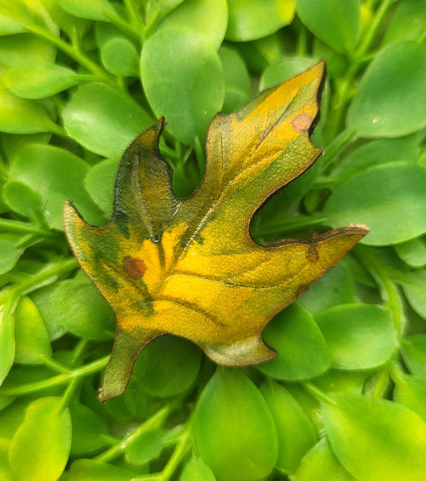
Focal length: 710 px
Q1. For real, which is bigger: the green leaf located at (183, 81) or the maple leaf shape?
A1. the maple leaf shape

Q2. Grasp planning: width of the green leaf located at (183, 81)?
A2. 1.4 cm

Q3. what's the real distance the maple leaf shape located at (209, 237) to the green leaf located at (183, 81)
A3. 2.9 cm

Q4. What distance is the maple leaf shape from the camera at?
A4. 12.2 cm

